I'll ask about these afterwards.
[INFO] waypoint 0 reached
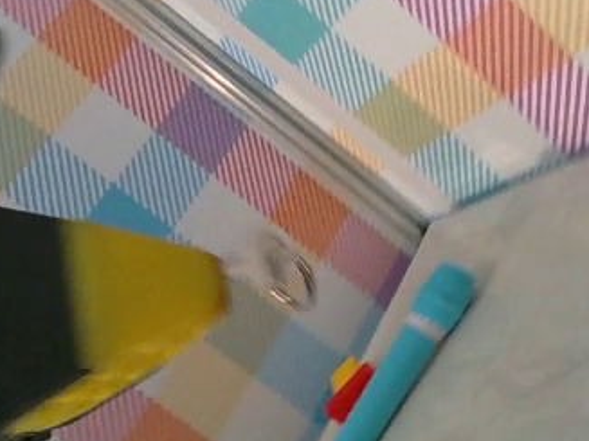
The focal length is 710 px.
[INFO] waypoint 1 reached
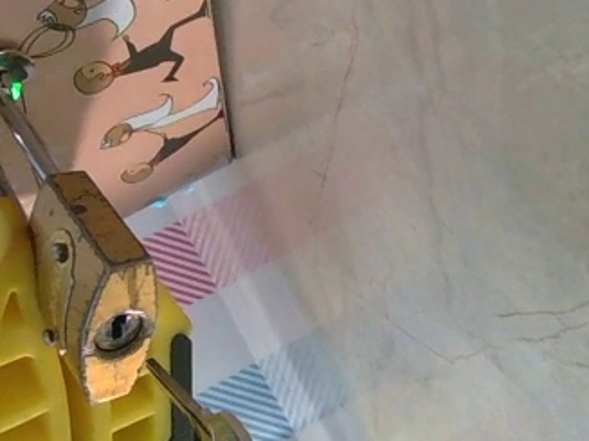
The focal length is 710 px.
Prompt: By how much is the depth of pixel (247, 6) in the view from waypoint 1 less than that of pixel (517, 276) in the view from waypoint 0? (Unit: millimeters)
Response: 487

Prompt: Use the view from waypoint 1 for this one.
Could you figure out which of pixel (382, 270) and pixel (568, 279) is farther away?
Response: pixel (382, 270)

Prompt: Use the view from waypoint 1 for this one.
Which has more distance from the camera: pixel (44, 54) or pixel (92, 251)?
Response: pixel (44, 54)

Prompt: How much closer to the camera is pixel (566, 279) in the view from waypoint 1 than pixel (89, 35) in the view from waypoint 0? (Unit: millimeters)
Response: 748

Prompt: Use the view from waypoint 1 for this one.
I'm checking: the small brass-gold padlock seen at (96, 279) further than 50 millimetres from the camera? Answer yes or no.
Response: yes

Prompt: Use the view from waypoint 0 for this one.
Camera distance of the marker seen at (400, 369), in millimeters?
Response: 653

